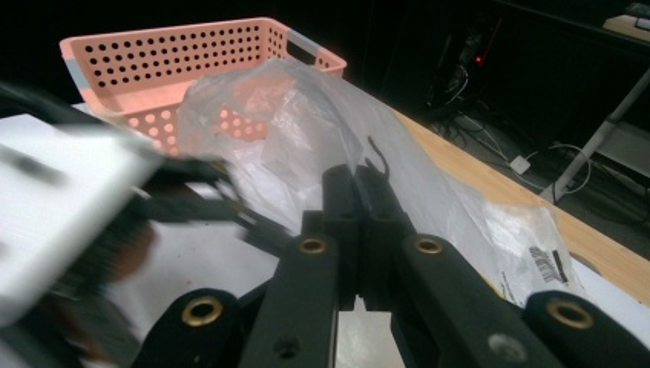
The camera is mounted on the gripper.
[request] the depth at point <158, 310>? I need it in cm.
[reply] 25.2 cm
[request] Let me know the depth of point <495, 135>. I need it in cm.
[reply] 177.9 cm
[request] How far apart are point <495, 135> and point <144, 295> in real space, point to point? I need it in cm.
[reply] 188.4 cm
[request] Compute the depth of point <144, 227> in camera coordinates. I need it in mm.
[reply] 153 mm
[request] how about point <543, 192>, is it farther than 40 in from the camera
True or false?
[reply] True
